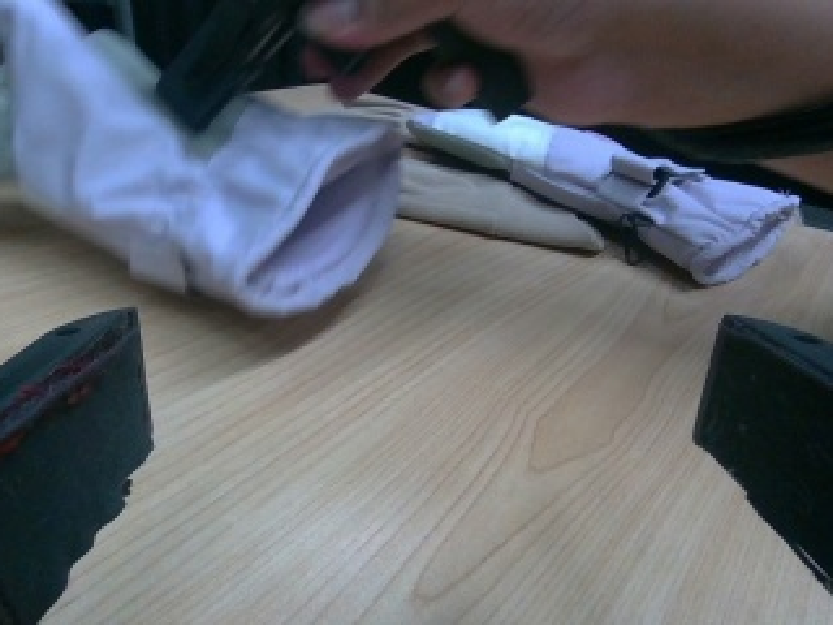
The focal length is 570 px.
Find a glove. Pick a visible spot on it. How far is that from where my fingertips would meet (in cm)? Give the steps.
Where the fingertips would meet: at (418, 350), depth: about 11.4 cm
Glove: at (711, 222), depth: about 28.8 cm
Forward = object depth - fingertip depth = 28.8 - 11.4 = 17.4 cm
Right of the fingertips: about 16.6 cm
Down from the fingertips: about -5.4 cm
Straight-line distance = sqrt(forward^2 + right^2 + down^2) = sqrt(17.4^2 + 16.6^2 + (-5.4)^2) = 24.6 cm
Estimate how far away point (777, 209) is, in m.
0.29
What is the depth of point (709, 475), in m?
0.18
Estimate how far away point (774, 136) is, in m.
0.19
